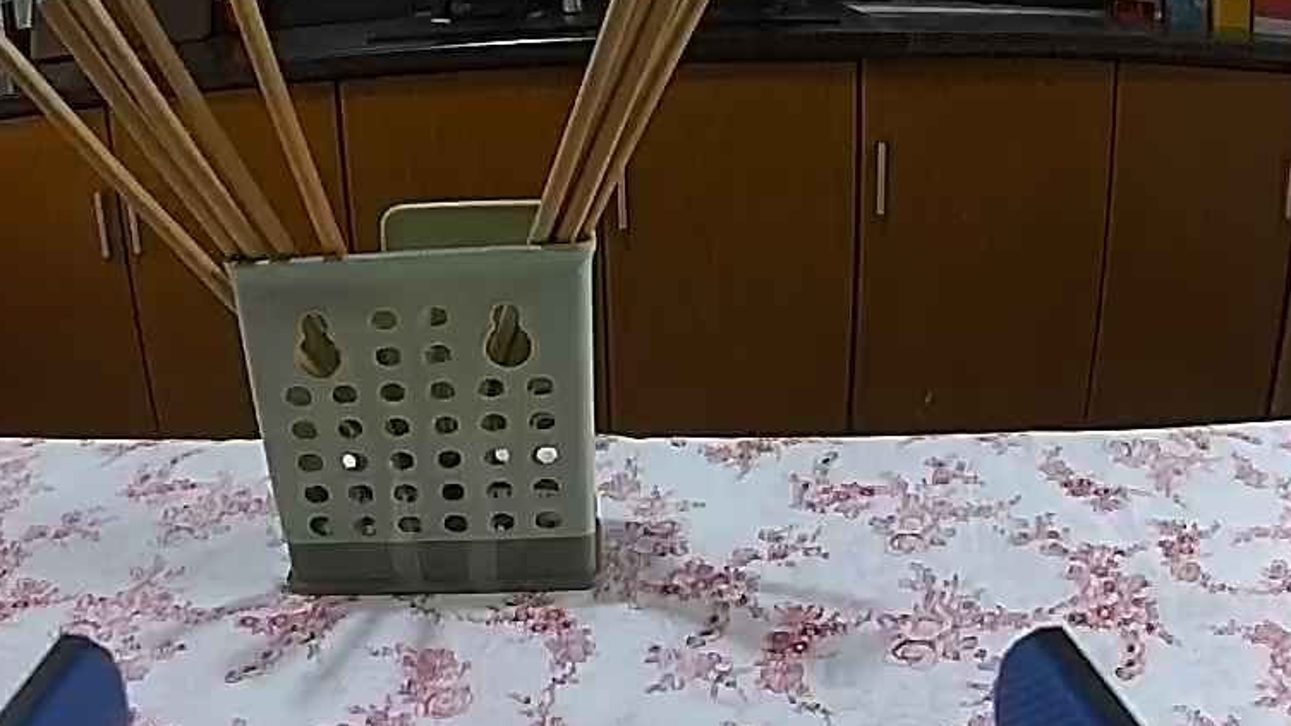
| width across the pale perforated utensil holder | 5.1 inches. |
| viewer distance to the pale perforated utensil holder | 15.2 inches. |
